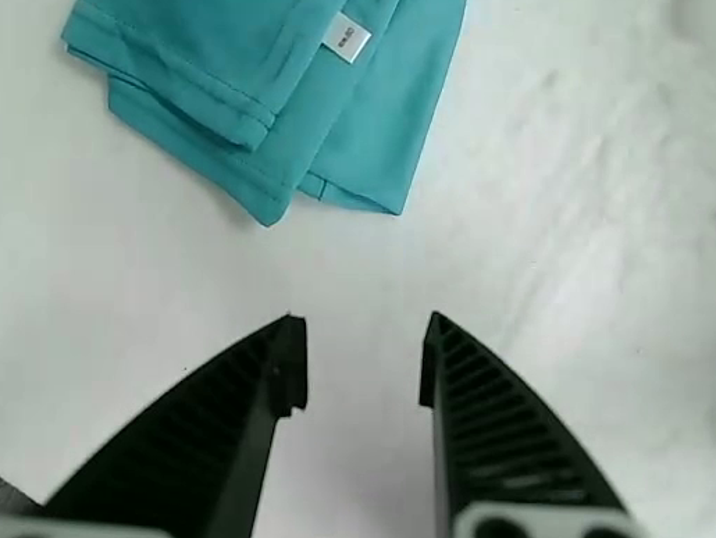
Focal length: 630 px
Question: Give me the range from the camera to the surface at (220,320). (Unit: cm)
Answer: 27.5 cm

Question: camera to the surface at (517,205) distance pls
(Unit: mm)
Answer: 254 mm

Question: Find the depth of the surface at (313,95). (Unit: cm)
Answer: 23.9 cm

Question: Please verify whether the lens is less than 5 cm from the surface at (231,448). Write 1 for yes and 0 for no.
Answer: 0

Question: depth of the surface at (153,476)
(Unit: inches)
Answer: 3.5 in

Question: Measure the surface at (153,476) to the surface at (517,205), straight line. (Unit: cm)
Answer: 19.8 cm

